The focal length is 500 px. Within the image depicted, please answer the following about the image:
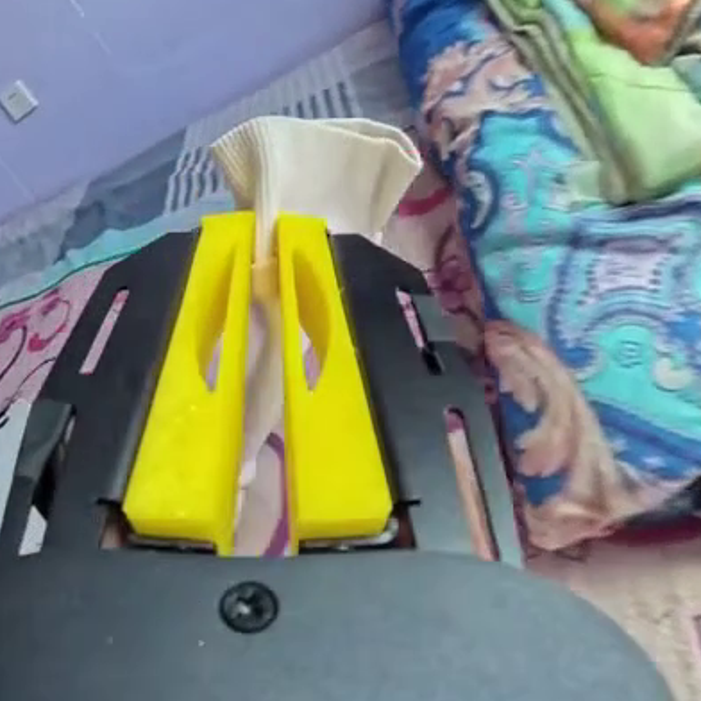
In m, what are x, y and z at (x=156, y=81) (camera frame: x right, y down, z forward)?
(-0.473, -0.653, 1.050)

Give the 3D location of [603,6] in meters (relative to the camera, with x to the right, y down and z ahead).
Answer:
(0.223, -0.262, 0.325)

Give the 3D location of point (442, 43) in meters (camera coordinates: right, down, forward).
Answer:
(0.121, -0.348, 0.513)

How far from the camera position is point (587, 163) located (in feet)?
1.05

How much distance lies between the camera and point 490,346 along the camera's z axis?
360 millimetres

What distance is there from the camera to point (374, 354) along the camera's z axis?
8.6 centimetres

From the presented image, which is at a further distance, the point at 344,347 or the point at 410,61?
the point at 410,61

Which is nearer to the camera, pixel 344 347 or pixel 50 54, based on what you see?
pixel 344 347

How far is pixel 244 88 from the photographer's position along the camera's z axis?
3.580 feet

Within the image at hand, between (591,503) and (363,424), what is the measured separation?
0.755ft

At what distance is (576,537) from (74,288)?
825 millimetres

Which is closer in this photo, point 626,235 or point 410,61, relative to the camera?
point 626,235

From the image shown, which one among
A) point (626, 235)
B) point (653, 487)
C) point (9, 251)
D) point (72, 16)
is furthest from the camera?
point (9, 251)

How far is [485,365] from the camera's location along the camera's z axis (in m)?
0.41

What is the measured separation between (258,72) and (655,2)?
0.99 metres

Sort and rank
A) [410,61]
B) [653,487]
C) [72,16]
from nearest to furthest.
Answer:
[653,487], [410,61], [72,16]

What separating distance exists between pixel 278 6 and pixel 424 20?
0.56 m

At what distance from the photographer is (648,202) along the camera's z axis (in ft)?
0.93

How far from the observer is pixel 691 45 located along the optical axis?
0.895 ft

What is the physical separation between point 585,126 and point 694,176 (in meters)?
0.10

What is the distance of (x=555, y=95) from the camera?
0.37m

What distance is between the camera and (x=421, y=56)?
1.842 feet

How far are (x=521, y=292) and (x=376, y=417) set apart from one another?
0.28m
